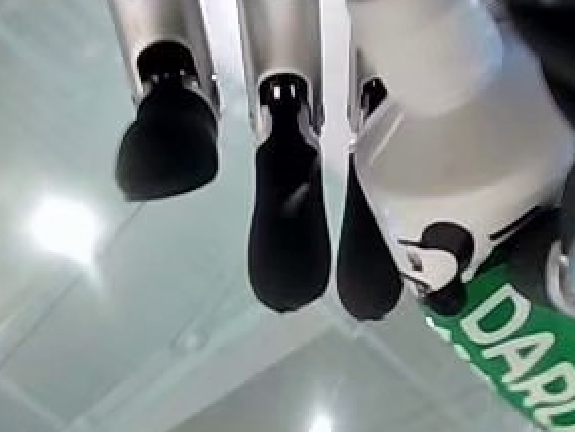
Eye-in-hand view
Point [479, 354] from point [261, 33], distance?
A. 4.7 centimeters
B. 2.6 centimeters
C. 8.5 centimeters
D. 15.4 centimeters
C
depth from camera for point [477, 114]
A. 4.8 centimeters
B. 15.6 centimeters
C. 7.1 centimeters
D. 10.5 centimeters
D
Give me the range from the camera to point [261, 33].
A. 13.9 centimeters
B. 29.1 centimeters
A
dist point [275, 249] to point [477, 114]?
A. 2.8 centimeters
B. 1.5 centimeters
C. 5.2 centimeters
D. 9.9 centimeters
C
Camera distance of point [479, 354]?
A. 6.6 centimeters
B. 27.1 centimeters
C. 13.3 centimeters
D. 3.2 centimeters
C
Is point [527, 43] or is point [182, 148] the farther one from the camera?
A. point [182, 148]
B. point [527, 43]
A
